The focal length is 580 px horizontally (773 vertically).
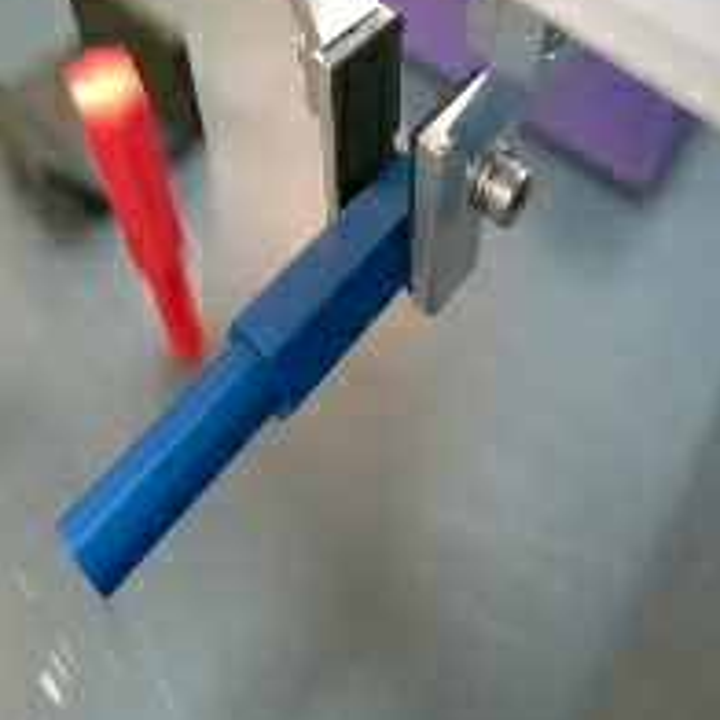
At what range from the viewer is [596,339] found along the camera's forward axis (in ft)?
0.836

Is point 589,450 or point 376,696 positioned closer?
point 376,696

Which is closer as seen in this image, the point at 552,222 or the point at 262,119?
the point at 552,222

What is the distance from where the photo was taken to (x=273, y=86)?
350mm

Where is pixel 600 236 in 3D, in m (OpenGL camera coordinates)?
(0.121, 0.046, -0.284)

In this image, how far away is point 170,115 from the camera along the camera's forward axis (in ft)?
1.065

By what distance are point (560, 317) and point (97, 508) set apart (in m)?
0.208

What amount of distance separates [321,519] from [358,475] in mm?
20

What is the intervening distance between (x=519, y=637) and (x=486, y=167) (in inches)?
5.10

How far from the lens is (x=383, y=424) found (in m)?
0.238

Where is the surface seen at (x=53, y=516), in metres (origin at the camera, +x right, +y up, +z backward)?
(-0.119, -0.045, -0.223)

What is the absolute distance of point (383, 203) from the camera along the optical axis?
14.5 cm

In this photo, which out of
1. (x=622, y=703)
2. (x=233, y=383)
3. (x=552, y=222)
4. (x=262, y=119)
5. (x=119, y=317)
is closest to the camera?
(x=233, y=383)

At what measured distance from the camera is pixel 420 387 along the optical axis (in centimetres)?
24.6

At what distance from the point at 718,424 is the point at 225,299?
218mm

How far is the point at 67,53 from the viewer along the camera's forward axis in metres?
0.360

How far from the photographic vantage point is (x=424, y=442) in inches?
9.20

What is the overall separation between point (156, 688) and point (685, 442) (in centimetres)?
21.2

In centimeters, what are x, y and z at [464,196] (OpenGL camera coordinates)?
(2.4, 2.8, -13.0)

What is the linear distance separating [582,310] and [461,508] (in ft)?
0.321

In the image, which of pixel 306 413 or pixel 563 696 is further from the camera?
pixel 306 413

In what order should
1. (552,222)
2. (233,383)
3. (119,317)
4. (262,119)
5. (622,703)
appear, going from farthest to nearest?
(262,119), (552,222), (119,317), (622,703), (233,383)

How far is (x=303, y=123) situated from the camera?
0.333m
